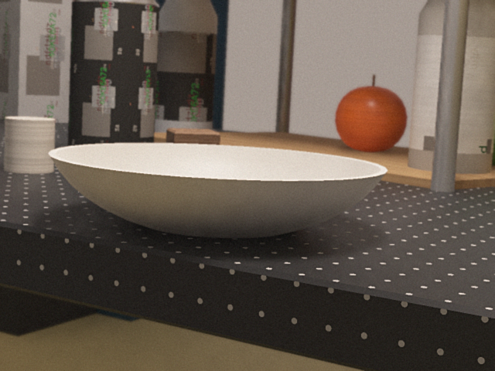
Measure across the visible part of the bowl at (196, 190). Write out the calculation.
Actual span ≈ 12.7 cm
Opposite edges: (70, 184), (361, 198)
Apparent span = √((361 - 70)² + (198 - 184)²) = 291 px
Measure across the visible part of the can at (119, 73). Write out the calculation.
Actual span ≈ 6.4 cm
Opposite edges: (69, 72), (156, 74)
Apparent span = √((156 - 69)² + (74 - 72)²) = 87 px
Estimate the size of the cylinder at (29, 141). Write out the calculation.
Actual span ≈ 3.6 cm
Opposite edges: (28, 172), (30, 117)
Apparent span = √((30 - 28)² + (172 - 117)²) = 55 px
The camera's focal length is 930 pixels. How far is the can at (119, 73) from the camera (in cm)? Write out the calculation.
Depth = focal length · actual span / apparent span = 930 · 6.4 / 87 = 68.4 cm
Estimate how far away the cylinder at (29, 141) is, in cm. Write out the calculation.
Depth = focal length · actual span / apparent span = 930 · 3.6 / 55 = 60.9 cm
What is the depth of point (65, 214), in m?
0.446
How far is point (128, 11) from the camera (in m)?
0.677
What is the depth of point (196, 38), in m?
0.982
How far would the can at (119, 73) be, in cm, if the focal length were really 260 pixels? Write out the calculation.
Depth = focal length · actual span / apparent span = 260 · 6.4 / 87 = 19.1 cm
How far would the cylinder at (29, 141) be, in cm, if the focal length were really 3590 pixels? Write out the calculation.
Depth = focal length · actual span / apparent span = 3590 · 3.6 / 55 = 235.0 cm
